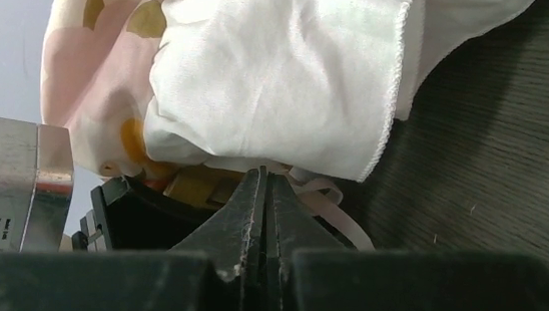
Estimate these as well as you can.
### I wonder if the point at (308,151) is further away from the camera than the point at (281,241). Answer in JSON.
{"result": true}

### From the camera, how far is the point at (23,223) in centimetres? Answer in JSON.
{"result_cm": 11.7}

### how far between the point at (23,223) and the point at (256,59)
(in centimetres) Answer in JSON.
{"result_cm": 7.8}

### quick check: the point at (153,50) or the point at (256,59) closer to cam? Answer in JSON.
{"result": "point at (256,59)"}

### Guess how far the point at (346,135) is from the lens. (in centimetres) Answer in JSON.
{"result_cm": 12.3}

